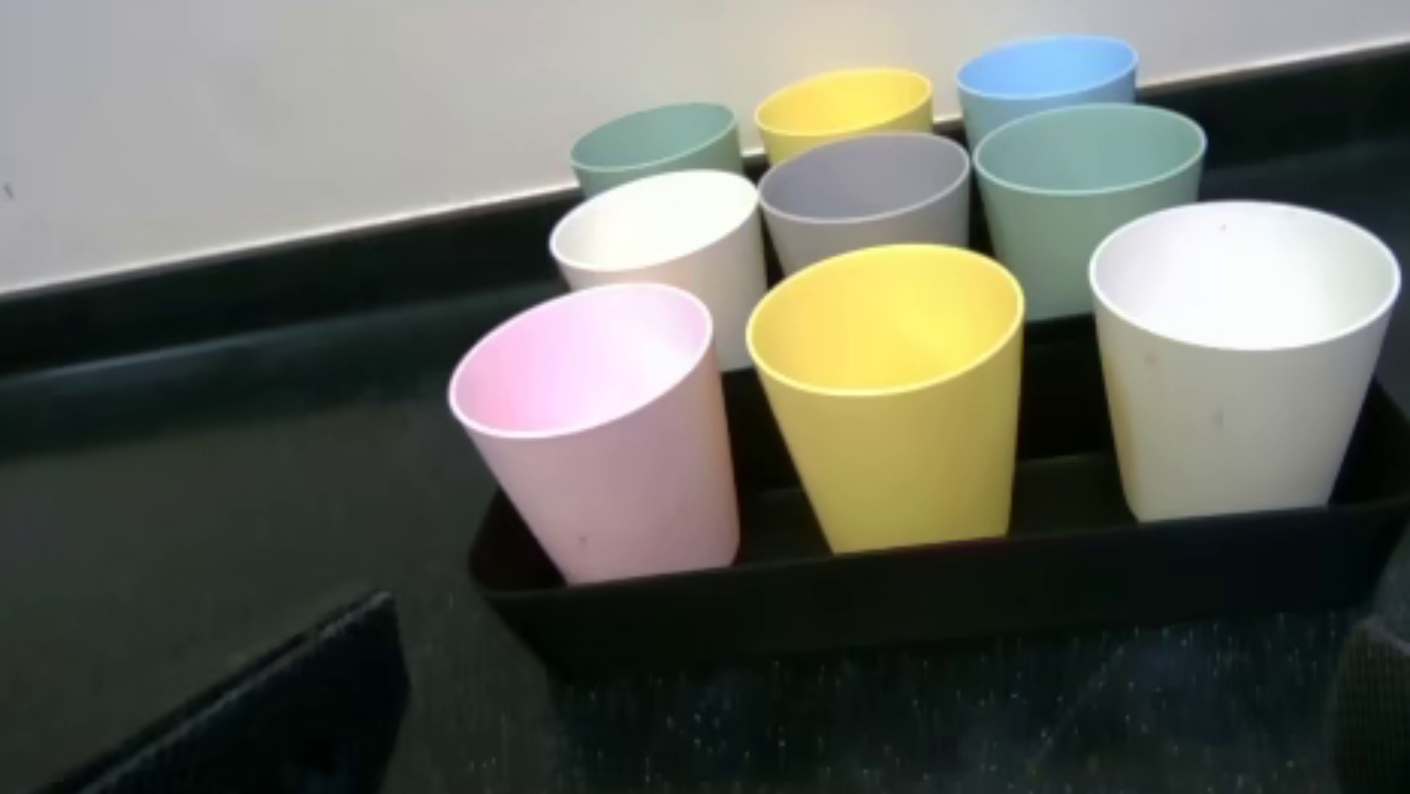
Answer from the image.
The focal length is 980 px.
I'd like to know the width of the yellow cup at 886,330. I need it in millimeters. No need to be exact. 65
